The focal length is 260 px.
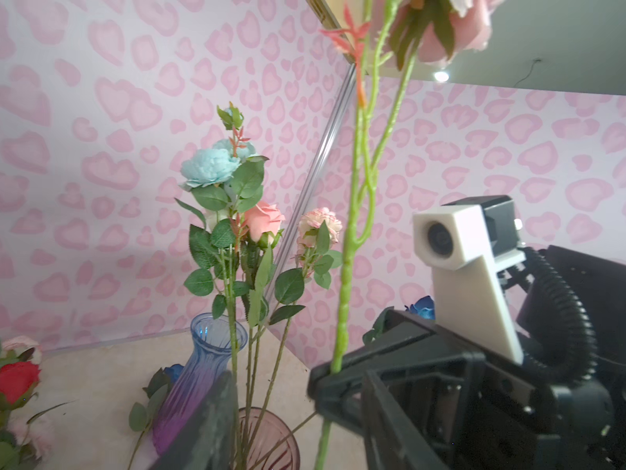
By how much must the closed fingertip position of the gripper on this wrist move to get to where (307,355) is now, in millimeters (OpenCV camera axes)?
(-17, 347, 841)

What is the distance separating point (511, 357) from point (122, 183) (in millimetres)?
657

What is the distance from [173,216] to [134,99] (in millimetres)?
251

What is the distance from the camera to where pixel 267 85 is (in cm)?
72.5

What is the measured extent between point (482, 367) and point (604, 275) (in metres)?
0.09

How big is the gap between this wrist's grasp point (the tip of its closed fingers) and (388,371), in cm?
6.4

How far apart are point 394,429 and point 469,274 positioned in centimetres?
11.4

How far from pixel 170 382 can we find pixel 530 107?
1009mm

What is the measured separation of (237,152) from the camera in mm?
344

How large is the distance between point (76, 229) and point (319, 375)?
0.60m

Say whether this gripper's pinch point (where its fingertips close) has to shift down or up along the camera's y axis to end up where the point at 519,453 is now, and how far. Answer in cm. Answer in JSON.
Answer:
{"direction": "down", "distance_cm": 4.3}

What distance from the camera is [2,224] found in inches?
16.12

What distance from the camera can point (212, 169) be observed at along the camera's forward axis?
0.28 m

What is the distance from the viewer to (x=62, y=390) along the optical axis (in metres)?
0.45

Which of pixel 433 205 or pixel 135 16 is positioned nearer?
pixel 135 16

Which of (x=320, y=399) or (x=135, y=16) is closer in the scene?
(x=320, y=399)

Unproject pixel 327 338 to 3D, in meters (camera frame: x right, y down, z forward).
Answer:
(0.046, 0.332, 0.906)

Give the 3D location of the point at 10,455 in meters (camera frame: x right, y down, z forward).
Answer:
(-0.386, 0.262, 0.307)

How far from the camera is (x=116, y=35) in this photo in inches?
17.65

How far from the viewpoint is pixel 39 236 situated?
452 millimetres

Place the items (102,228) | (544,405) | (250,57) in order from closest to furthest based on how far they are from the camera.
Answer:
(544,405) → (102,228) → (250,57)

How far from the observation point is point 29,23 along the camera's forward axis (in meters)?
0.37

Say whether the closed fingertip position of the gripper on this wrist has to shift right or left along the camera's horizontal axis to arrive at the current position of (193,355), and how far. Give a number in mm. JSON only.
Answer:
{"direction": "left", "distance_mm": 195}

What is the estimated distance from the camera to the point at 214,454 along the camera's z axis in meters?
0.07

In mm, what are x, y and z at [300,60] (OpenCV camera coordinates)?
(-40, -484, 779)

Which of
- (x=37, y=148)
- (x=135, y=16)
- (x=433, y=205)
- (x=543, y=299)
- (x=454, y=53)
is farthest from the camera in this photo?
(x=433, y=205)

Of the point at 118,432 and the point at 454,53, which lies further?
the point at 118,432
